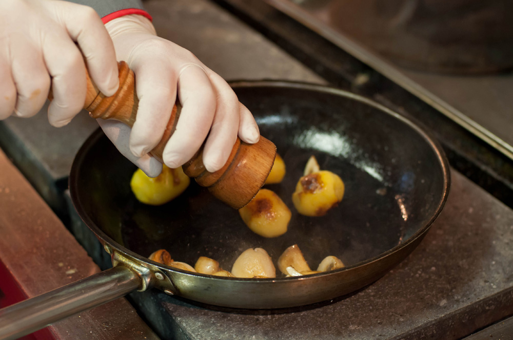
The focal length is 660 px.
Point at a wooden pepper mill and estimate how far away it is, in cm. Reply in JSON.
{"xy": [219, 181], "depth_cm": 46.5}
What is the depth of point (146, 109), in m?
0.429
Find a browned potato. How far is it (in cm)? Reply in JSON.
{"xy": [317, 190], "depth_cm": 53.2}
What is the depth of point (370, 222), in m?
0.534
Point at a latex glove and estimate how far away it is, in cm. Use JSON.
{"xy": [193, 96], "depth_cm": 44.5}
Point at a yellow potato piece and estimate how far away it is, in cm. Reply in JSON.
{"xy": [159, 186], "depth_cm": 53.3}
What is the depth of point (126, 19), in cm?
53.2
